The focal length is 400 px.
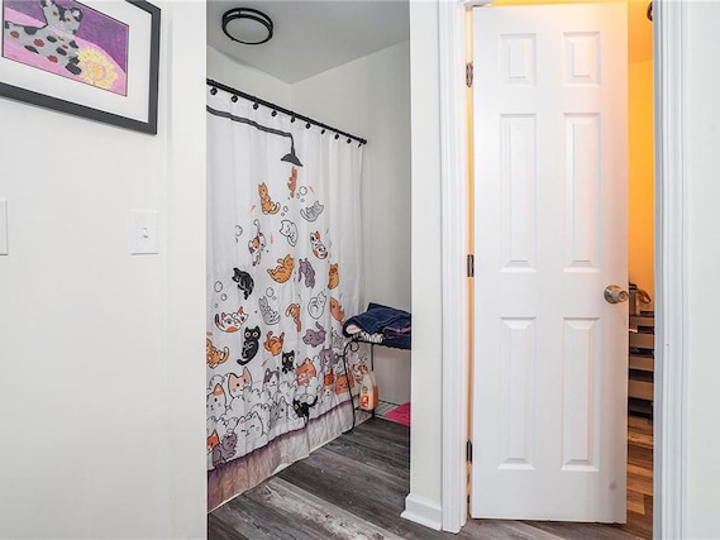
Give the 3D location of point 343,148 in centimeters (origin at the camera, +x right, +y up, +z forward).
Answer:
(-10, 76, 252)

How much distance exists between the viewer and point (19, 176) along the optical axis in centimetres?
93

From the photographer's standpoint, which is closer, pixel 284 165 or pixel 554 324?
pixel 554 324

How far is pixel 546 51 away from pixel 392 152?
125cm

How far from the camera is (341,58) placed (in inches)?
107

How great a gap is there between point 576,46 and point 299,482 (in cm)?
214

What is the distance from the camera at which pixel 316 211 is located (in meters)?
2.31

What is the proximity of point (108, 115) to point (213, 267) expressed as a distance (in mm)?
799

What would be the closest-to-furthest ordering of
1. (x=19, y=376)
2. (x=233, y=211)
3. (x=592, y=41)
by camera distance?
(x=19, y=376), (x=592, y=41), (x=233, y=211)

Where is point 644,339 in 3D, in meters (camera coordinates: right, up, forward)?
(1.80, -0.44, 2.56)

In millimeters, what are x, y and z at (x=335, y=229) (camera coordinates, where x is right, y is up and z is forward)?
(-147, 248, 2458)

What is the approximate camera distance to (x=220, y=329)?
5.83ft

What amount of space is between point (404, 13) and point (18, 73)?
1935mm

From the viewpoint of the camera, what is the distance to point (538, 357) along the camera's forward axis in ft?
5.02

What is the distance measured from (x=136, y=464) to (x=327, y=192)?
1669 millimetres

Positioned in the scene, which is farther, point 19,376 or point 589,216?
point 589,216

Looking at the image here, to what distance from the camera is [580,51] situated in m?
1.48

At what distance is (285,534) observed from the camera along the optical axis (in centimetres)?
151

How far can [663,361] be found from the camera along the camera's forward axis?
108 centimetres

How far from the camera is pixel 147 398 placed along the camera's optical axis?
3.86 ft

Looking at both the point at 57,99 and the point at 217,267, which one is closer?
the point at 57,99

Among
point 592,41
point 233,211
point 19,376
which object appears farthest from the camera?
point 233,211

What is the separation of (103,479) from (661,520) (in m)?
1.51
